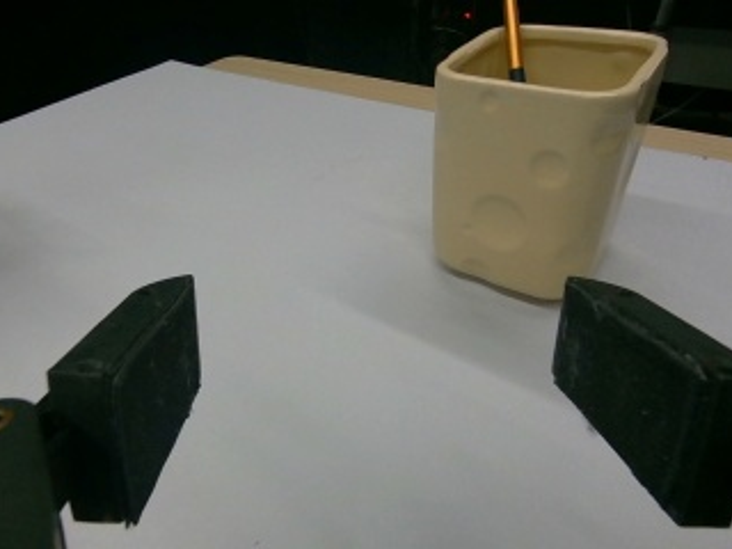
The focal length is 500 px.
camera proximity point (456, 250) vs point (179, 316)	point (179, 316)
point (264, 259)/point (454, 239) closer to camera	point (454, 239)
extra depth of point (158, 227) over point (268, 328)	8 centimeters
point (204, 380) distance from viewpoint	23 centimeters
point (158, 227) → point (179, 316) length	28 centimeters
